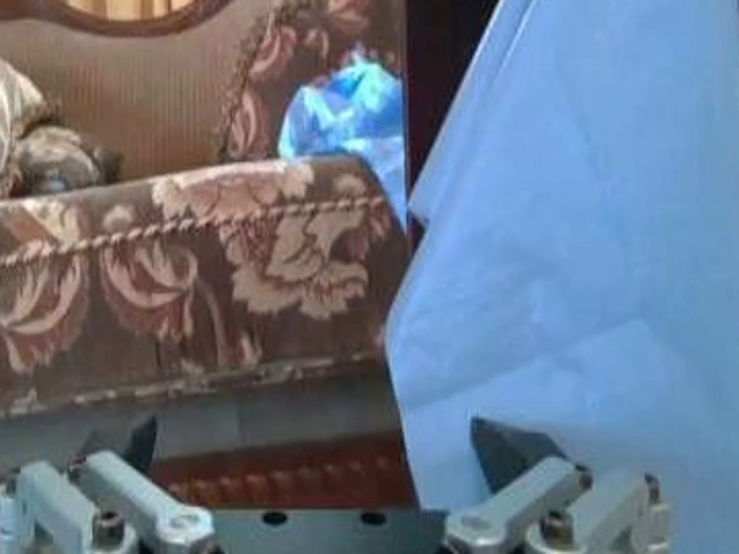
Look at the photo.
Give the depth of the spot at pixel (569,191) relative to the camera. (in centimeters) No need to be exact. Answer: 22 cm
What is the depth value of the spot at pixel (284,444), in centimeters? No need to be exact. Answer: 103 cm
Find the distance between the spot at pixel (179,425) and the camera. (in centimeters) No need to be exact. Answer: 99 cm
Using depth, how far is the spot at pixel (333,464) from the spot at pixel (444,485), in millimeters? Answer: 822 mm
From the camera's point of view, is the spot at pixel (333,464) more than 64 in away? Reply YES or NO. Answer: NO
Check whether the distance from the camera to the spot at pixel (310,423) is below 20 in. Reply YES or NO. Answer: NO
